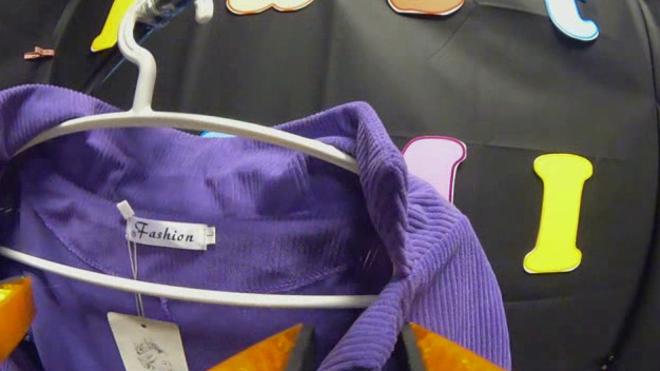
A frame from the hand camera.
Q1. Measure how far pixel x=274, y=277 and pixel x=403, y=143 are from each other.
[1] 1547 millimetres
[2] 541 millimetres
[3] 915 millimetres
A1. [2] 541 millimetres

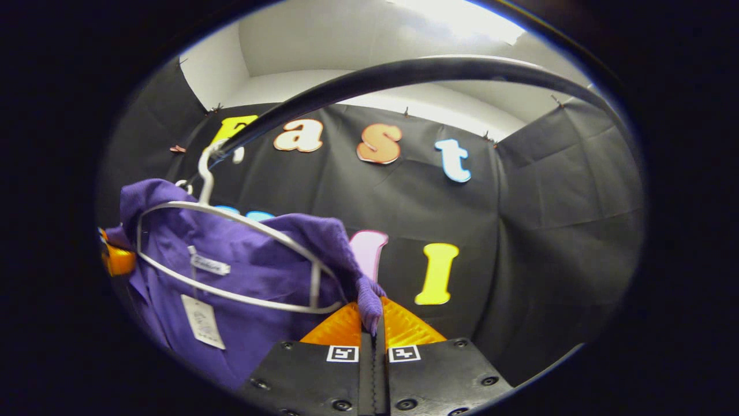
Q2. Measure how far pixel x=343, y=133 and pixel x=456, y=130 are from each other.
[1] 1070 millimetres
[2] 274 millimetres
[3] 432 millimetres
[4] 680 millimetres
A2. [4] 680 millimetres

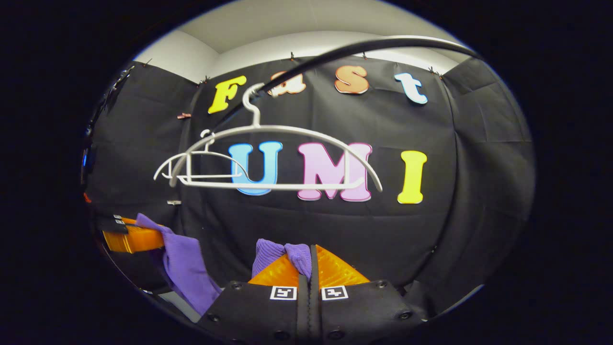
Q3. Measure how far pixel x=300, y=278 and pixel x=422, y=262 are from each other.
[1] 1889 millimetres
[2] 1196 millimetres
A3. [2] 1196 millimetres

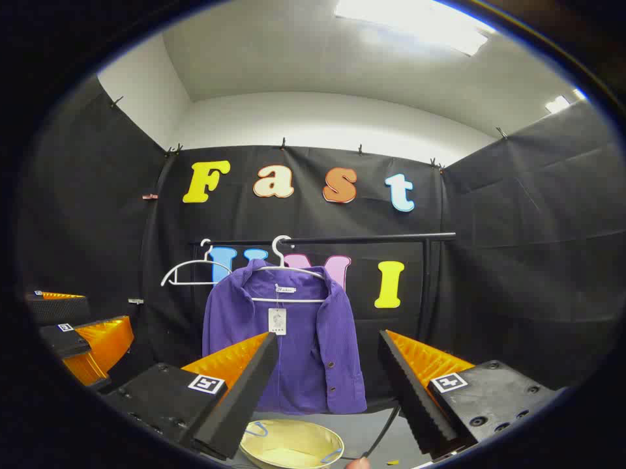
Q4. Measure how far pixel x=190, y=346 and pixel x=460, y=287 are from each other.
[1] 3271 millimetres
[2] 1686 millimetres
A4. [2] 1686 millimetres

